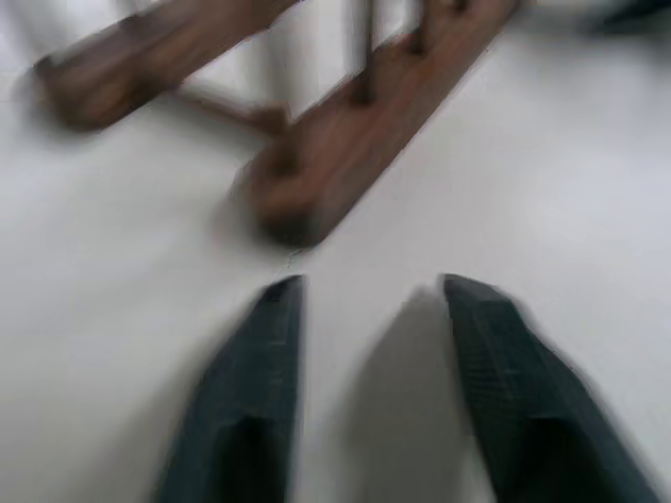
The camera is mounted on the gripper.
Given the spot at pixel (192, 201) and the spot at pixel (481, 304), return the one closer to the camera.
spot at pixel (481, 304)
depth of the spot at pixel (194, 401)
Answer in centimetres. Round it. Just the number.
7
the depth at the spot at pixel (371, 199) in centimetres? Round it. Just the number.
13
